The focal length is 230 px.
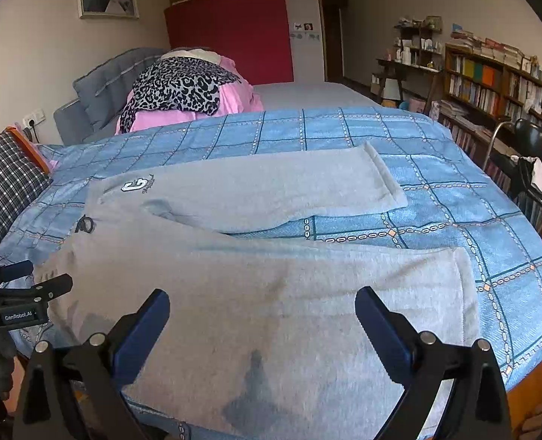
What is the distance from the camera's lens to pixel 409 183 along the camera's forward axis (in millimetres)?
412

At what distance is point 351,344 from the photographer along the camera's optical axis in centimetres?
19.2

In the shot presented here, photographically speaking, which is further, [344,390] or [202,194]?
[202,194]

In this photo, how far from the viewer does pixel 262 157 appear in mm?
541

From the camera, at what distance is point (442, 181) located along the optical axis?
0.404 m

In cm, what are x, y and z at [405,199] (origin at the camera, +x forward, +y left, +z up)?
(35.7, -23.6, 3.6)

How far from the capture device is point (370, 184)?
0.421 m

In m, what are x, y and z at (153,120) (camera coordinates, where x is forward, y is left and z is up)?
(1.035, 0.621, 0.539)

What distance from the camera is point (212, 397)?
16.5 centimetres

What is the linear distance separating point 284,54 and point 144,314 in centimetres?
370.7

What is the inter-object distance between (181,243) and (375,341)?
0.946 feet

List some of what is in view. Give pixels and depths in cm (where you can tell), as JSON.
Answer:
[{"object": "blue checked bedspread", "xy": [453, 209], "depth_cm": 33.4}, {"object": "black chair", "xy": [527, 152]}]

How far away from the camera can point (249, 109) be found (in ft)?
4.440

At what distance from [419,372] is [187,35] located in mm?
3986

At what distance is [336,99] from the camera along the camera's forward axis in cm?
170.3

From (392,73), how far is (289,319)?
380.6 cm

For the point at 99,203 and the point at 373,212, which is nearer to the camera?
the point at 373,212

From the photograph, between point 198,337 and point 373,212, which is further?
point 373,212
